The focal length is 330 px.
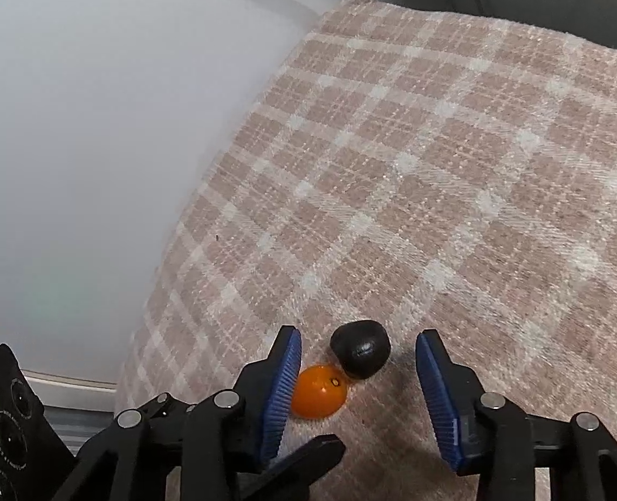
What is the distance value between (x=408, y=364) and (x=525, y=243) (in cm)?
7.1

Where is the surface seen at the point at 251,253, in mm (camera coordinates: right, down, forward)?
(-35, 2, 204)

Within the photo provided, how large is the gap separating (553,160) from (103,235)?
0.311 meters

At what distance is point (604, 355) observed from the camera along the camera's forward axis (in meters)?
0.081

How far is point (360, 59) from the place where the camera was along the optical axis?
204mm

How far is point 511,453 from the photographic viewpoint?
0.164 ft

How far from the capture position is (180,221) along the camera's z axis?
0.889 ft

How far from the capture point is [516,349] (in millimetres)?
105

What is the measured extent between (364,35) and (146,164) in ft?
0.638

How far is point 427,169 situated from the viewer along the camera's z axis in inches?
5.90

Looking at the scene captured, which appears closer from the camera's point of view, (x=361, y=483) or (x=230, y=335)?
(x=361, y=483)

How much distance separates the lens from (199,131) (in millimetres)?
252

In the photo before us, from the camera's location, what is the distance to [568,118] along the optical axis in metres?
0.111

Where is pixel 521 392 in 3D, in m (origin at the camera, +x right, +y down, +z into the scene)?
(0.079, 0.055, 0.098)

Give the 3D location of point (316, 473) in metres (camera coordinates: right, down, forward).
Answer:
(0.000, 0.084, 0.105)

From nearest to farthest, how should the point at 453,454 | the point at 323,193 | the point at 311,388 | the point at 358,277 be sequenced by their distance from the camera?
the point at 453,454 → the point at 311,388 → the point at 358,277 → the point at 323,193

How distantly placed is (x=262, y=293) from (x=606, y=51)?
0.245m

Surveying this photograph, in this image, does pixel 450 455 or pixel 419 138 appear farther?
pixel 419 138

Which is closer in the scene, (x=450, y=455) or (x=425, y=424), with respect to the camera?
(x=450, y=455)

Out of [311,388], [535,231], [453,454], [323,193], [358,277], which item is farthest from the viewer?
[323,193]

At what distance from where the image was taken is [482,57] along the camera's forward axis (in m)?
0.147

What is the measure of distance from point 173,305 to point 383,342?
0.174m

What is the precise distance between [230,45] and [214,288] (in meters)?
0.187
